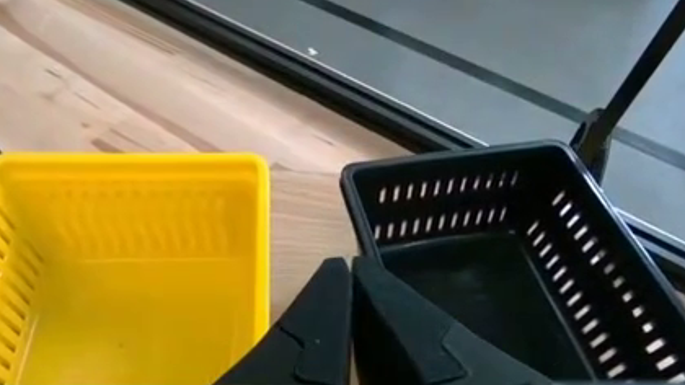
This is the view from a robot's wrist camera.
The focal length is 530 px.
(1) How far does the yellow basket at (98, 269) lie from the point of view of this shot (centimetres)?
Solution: Around 23.8 cm
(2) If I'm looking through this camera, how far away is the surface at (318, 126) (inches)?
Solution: Around 16.3 in
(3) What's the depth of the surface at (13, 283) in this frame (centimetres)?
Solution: Around 20.8 cm
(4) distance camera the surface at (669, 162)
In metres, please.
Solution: Around 1.739 m
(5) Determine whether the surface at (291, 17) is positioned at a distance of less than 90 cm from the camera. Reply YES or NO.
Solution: NO
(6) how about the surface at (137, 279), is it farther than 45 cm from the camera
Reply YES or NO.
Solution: NO
